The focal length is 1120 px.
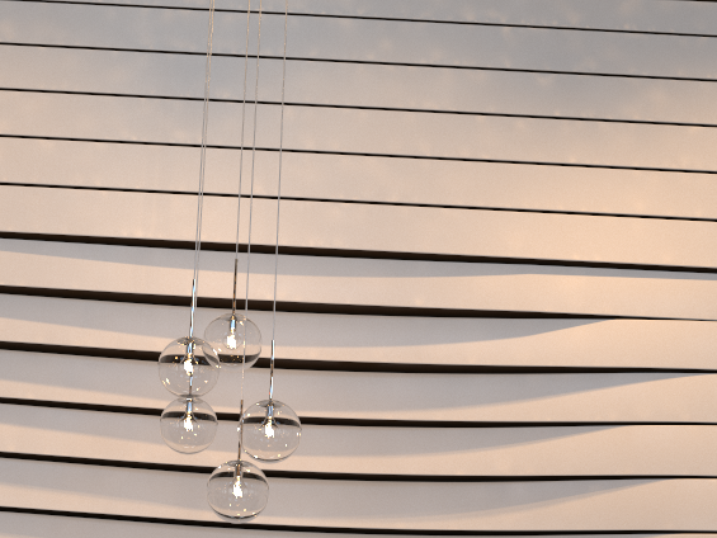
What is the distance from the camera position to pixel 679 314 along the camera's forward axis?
13.0ft

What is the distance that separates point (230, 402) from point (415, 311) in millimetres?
717

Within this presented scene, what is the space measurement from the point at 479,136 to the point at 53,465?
189 cm

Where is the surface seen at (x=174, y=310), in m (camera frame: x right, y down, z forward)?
(-0.64, 0.14, 3.85)

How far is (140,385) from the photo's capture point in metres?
3.83

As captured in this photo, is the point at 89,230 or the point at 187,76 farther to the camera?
the point at 187,76

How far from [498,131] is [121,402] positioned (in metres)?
1.63

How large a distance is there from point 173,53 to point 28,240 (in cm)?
85

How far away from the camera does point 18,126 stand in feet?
12.7

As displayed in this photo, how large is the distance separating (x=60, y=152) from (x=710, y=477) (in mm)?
2455

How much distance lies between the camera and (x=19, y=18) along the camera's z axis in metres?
4.02

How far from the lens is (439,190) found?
3980 mm

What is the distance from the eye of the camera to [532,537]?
3.87 metres

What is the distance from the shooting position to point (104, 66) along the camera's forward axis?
3993 mm

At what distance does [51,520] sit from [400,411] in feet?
4.20

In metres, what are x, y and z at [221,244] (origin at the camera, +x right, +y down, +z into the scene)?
(-0.47, -0.09, 3.84)

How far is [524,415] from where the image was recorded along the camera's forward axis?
3.88 meters

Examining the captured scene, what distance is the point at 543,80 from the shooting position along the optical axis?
165 inches

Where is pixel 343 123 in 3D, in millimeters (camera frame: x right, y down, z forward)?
(-58, -507, 4027)
